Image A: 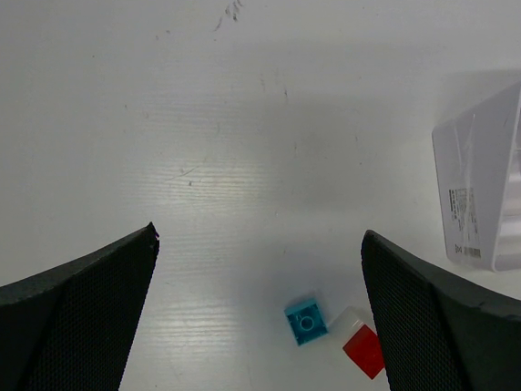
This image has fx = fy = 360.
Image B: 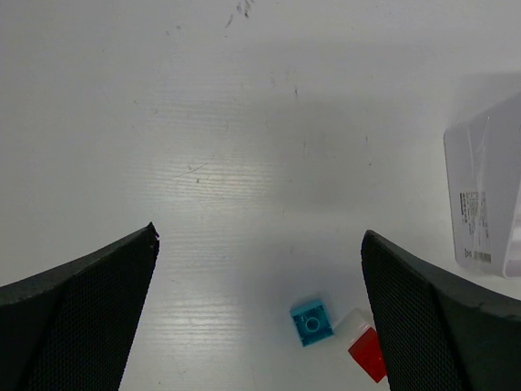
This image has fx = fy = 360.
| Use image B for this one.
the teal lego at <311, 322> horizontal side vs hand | Right. |
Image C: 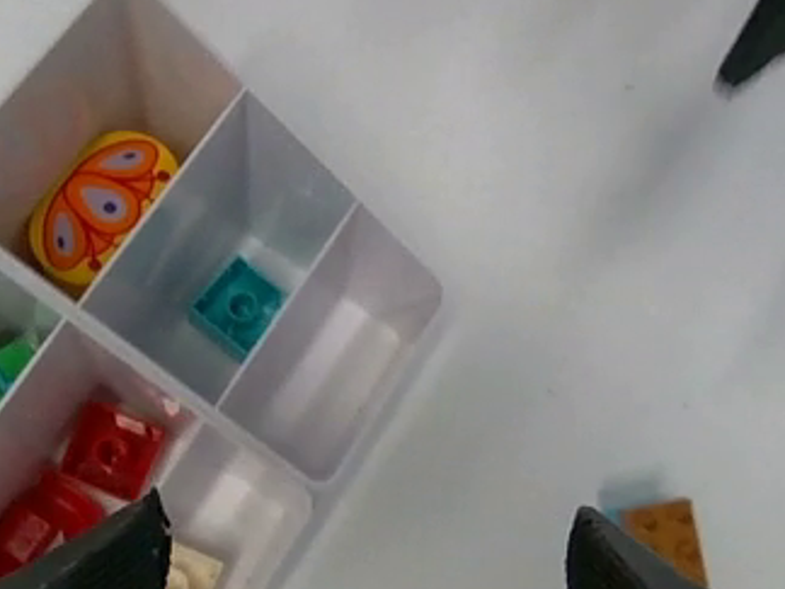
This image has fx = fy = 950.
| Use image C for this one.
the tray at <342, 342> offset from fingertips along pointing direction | 20.8 centimeters. |
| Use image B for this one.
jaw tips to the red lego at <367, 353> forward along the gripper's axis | 1.1 centimeters. |
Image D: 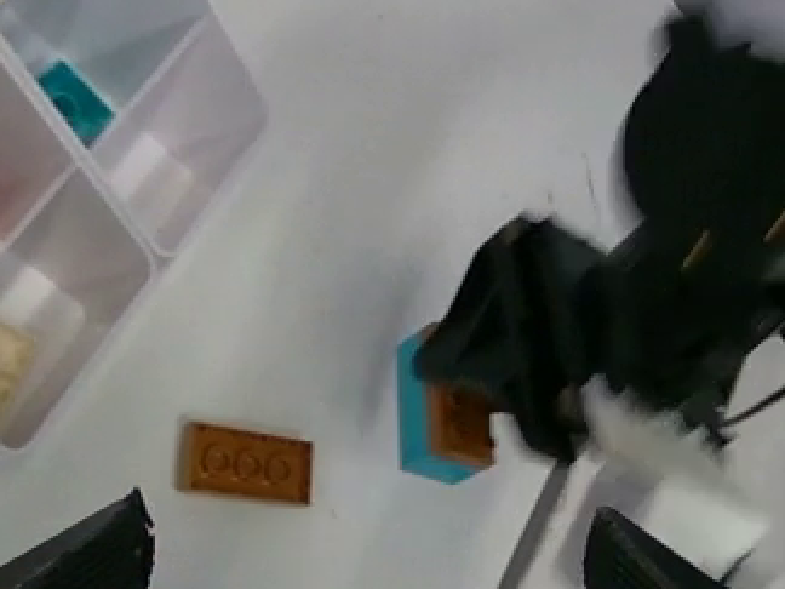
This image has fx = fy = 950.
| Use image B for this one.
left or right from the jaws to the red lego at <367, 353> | Right. |
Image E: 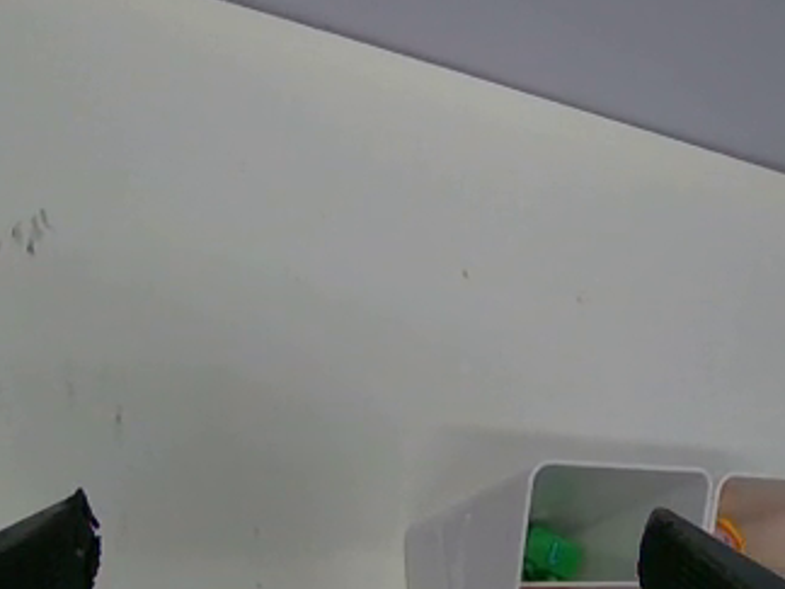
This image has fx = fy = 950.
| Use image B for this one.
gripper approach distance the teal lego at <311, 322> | 3.8 centimeters. |
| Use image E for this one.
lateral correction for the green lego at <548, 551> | Right 8.2 centimeters. |
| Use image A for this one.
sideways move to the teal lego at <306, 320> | Right 3.9 centimeters. |
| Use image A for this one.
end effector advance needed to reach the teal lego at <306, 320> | 4.1 centimeters. |
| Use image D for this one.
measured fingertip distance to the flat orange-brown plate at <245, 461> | 29.9 centimeters. |
